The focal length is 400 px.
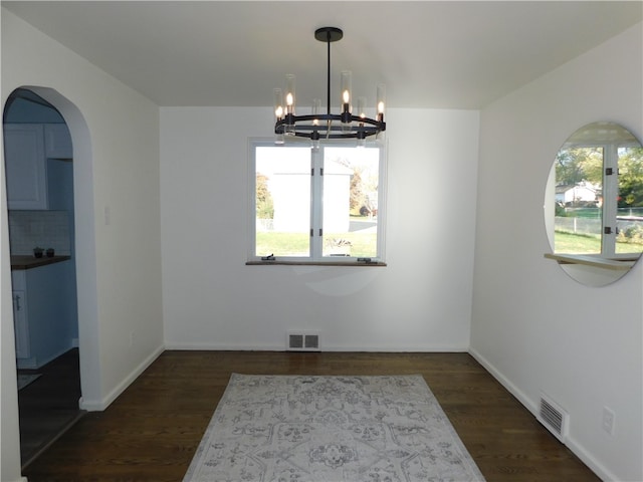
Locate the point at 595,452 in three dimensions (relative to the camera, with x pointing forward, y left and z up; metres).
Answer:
(2.33, -1.59, -1.23)

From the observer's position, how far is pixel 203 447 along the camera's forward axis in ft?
8.23

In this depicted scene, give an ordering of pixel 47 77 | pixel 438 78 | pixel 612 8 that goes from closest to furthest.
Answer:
pixel 612 8 → pixel 47 77 → pixel 438 78

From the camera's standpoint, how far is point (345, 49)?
97.3 inches

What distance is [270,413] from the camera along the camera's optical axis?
2936 millimetres

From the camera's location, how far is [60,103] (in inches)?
102

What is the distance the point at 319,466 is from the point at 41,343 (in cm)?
293

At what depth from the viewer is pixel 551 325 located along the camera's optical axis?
9.16 feet

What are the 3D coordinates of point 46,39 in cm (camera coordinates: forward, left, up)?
(233, 160, 117)

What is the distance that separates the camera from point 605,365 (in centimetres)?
227

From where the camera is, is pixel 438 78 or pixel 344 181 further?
pixel 344 181

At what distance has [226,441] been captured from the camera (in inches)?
102

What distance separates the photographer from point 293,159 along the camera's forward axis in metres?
4.14

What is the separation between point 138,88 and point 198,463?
2907 mm

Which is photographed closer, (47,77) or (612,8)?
(612,8)

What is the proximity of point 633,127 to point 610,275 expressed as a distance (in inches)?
31.5

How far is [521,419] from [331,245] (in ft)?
7.38

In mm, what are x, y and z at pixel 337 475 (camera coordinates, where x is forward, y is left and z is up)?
(2266, -88, -1325)

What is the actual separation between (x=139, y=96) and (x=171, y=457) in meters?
2.88

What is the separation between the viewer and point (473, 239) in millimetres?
4109

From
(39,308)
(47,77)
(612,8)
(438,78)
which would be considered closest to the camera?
(612,8)

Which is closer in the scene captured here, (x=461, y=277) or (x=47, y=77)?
(x=47, y=77)

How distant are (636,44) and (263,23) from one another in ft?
6.38
